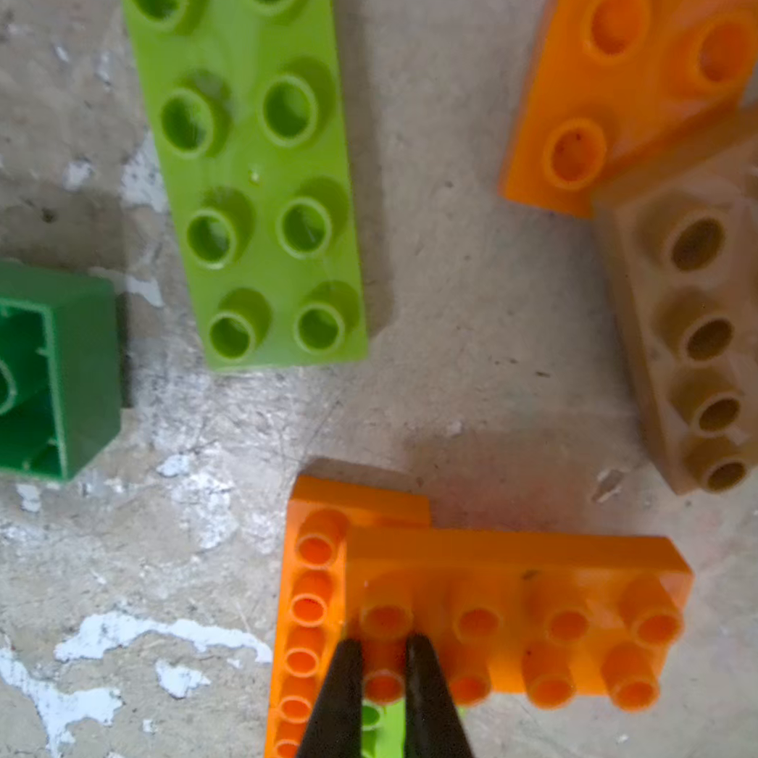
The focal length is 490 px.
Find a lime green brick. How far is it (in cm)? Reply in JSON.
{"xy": [229, 19], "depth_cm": 7.3}
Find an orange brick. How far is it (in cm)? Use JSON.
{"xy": [659, 25], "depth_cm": 7.0}
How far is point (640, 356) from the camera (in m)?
0.084
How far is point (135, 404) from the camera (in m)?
0.109
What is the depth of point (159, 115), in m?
0.075
